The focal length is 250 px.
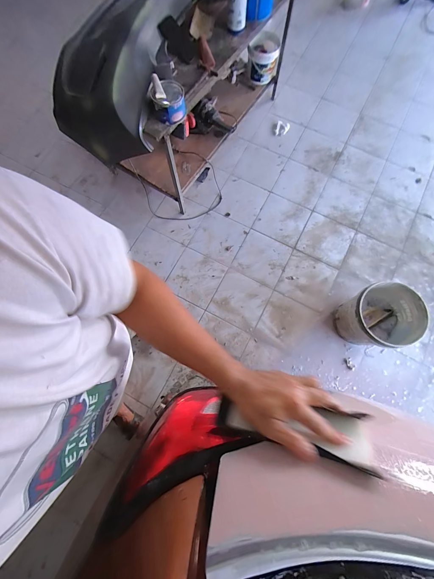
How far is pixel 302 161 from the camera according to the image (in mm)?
1684

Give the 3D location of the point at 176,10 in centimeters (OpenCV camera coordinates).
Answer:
(-18.8, -128.2, 112.8)

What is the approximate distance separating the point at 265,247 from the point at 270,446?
1311mm

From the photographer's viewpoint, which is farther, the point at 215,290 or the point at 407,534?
the point at 215,290

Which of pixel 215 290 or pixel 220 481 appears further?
pixel 215 290

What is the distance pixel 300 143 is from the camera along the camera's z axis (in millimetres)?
1710

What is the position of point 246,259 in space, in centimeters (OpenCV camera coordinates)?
(18.0, -18.3, 150.5)

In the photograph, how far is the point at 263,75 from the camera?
1649 millimetres

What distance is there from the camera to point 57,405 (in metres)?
0.224

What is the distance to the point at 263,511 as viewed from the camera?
0.954 feet

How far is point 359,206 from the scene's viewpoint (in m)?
1.572

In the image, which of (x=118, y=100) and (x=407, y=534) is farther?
(x=118, y=100)

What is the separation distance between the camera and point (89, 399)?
0.973 ft

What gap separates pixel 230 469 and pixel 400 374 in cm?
137.2

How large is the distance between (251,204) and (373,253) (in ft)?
2.644

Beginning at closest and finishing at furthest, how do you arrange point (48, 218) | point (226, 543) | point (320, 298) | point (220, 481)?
1. point (48, 218)
2. point (226, 543)
3. point (220, 481)
4. point (320, 298)

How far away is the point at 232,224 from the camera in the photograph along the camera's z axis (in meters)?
1.574

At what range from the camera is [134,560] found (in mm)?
310

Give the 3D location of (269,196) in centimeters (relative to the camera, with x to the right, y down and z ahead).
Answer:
(34.8, -61.0, 161.8)

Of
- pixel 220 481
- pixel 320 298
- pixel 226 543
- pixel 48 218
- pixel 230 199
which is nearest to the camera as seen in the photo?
pixel 48 218

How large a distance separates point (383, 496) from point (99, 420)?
39.5 cm

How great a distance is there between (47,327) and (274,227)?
1524 mm

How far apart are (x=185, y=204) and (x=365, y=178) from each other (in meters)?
1.210
